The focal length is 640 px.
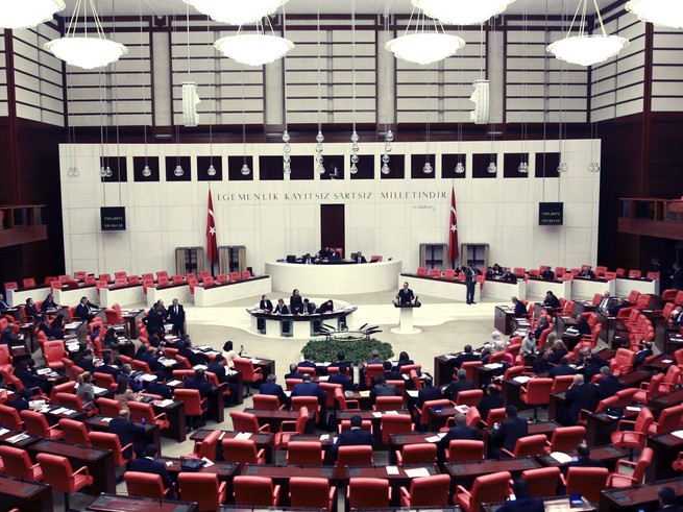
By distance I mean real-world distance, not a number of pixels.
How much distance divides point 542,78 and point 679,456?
22.7m

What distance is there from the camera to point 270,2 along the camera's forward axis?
7897 millimetres

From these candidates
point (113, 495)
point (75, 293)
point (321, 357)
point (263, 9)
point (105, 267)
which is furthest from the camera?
point (105, 267)

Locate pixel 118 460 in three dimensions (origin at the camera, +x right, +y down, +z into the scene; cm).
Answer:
(-294, 269, 843)

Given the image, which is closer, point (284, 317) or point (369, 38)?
point (284, 317)

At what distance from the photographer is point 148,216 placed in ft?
87.2

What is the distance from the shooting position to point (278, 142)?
27.9 meters

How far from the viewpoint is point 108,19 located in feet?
90.0

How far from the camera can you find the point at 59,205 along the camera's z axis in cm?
2699

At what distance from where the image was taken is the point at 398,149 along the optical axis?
2719 cm

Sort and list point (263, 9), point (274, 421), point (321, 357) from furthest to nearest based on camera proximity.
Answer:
point (321, 357)
point (274, 421)
point (263, 9)

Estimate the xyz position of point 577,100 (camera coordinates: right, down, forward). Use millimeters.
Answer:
(10298, -6790, 28084)

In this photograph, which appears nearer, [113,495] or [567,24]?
[113,495]

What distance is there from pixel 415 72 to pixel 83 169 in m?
14.5

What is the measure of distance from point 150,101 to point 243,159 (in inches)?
190

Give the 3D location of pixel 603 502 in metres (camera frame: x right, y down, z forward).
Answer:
(2.66, 2.50, 6.54)

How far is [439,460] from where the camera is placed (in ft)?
27.7

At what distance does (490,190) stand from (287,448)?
66.9 ft

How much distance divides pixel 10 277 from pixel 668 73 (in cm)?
2562

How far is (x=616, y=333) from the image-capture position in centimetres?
1496

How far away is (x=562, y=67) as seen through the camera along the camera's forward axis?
1089 inches

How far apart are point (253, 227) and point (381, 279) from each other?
19.7 feet

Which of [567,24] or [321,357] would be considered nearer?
[321,357]
